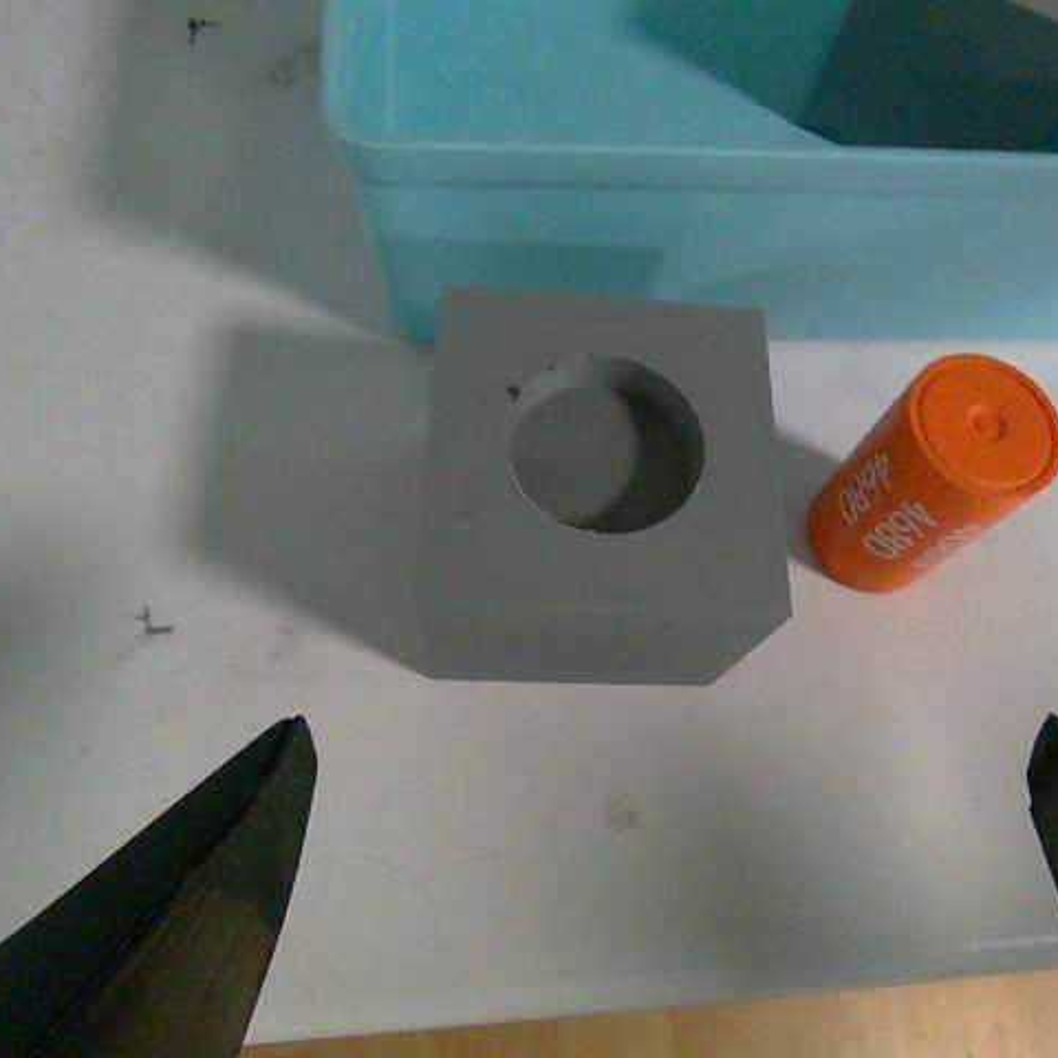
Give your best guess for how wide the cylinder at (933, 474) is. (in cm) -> ~4.3 centimeters.
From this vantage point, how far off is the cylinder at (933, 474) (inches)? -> ~9.1 inches.
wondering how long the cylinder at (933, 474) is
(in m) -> ~0.085 meters.
